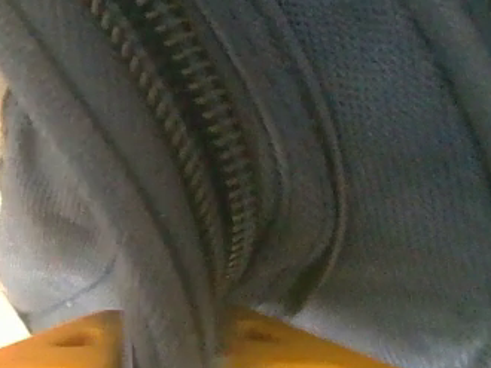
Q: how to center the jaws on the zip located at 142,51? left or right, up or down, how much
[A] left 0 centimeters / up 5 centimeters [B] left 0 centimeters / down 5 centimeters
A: [A] left 0 centimeters / up 5 centimeters
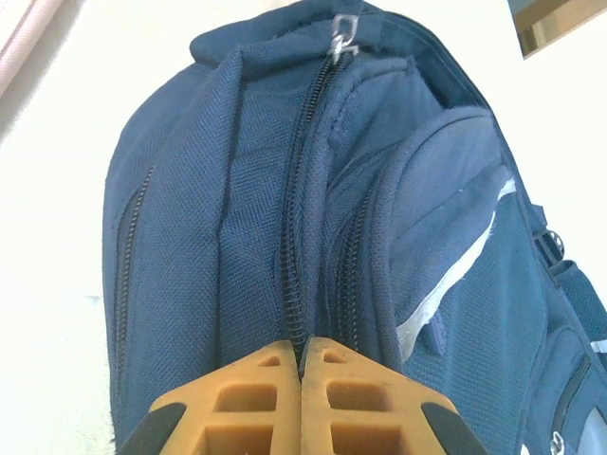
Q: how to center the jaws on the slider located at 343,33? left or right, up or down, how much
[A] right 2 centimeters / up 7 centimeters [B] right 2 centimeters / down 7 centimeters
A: [A] right 2 centimeters / up 7 centimeters
